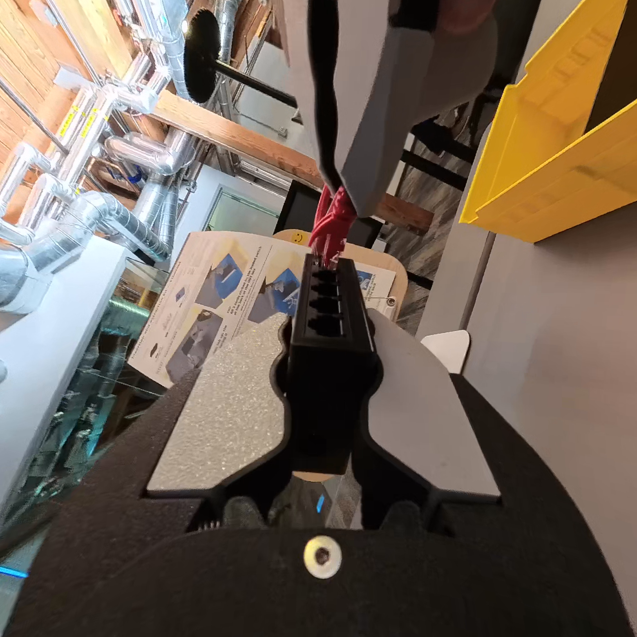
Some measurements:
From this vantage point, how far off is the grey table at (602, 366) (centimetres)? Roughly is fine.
26 centimeters.
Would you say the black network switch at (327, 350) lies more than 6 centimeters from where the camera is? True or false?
True.
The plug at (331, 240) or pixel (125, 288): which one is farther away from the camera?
Pixel (125, 288).
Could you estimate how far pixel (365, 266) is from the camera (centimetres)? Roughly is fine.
47 centimeters.
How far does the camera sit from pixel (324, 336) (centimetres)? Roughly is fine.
9 centimeters.
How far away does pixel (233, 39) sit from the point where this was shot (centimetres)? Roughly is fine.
440 centimeters.
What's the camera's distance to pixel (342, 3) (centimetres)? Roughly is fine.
9 centimeters.
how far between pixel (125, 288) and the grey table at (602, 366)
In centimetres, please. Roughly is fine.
430 centimeters.
